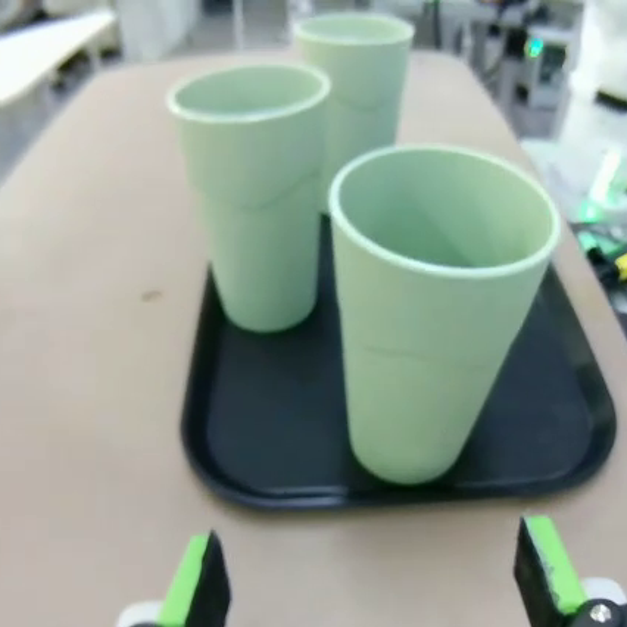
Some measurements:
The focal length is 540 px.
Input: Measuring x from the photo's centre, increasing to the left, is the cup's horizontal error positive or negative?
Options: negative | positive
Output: negative
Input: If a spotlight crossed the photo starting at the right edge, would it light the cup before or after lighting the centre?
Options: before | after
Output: before
